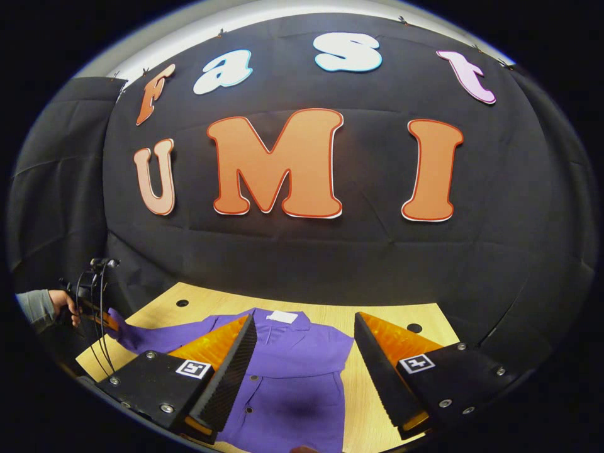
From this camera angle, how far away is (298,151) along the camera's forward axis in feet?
1.41

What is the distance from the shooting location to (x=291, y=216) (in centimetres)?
50.8

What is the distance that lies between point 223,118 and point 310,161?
268mm

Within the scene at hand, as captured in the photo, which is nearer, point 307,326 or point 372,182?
point 372,182

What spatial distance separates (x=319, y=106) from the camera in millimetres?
381

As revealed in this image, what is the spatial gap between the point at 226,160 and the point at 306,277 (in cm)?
45.1

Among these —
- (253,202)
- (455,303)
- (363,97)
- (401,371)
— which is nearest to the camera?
(401,371)

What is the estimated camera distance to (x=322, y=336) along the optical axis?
1.646 feet

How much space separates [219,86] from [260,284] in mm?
728

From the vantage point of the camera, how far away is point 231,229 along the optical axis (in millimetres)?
564

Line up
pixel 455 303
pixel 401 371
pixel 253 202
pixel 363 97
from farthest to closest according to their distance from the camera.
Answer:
pixel 455 303 > pixel 253 202 > pixel 363 97 > pixel 401 371

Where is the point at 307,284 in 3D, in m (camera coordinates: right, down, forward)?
(0.018, 0.213, 0.628)

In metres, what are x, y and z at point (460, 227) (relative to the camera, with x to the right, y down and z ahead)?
(0.448, -0.001, 0.445)

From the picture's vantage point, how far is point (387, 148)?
1.301 feet

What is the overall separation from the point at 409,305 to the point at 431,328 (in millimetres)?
153

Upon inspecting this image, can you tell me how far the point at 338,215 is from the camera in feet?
1.59

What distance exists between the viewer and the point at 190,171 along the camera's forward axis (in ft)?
1.64

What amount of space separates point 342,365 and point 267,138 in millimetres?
648

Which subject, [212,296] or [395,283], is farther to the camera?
[212,296]

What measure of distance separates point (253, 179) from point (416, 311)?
716mm

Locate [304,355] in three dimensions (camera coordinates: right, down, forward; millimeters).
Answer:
(7, 380, 429)

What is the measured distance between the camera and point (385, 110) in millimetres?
357

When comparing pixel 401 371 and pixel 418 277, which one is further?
pixel 418 277
